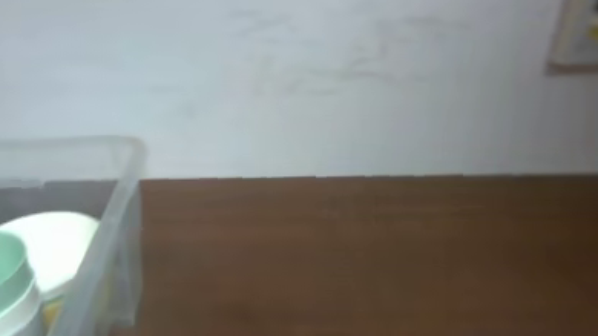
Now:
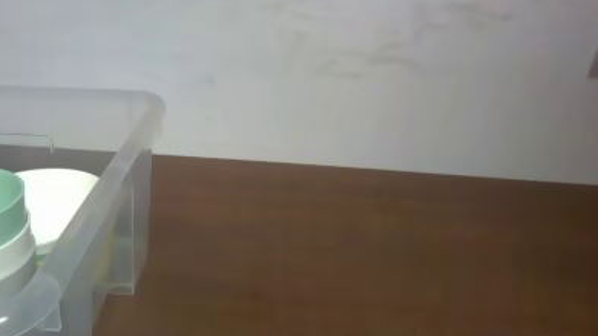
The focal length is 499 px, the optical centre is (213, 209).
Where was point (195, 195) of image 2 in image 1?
[185, 219]
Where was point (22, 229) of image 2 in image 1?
[28, 286]
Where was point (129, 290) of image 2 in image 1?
[129, 322]
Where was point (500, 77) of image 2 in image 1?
[462, 82]
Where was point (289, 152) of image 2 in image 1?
[271, 167]
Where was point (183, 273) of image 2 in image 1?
[179, 299]
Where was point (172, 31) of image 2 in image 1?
[150, 64]
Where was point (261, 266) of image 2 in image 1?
[251, 285]
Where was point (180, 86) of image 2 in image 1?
[162, 115]
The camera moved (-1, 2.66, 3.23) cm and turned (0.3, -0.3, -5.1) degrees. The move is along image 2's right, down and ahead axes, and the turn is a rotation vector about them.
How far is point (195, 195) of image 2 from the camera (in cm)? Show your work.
Match in image 1: (185, 219)
Lens distortion: small
Without the rotation = (185, 219) rotated by (-0.3, 0.3, 5.1) degrees = (187, 219)
Disparity in y = 219 − 195 = 24 px
Pixels from centre = 219 − 209 = 10 px
Depth = (focal length × move down − pixels from centre × move ahead) ÷ disparity = (499 × 2.66 − 10 × 3.23) ÷ 24 = (1327.34 − 32.3) ÷ 24 = 1295.04 ÷ 24 = 54.0 cm
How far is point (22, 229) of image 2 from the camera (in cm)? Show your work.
Match in image 1: (28, 286)
Lens distortion: small
Without the rotation = (28, 286) rotated by (-0.3, 0.3, 5.1) degrees = (25, 272)
Disparity in y = 272 − 229 = 43 px
Pixels from centre = 272 − 209 = 63 px
Depth = (focal length × move down − pixels from centre × move ahead) ÷ disparity = (499 × 2.66 − 63 × 3.23) ÷ 43 = (1327.34 − 203.49) ÷ 43 = 1123.85 ÷ 43 = 26.1 cm
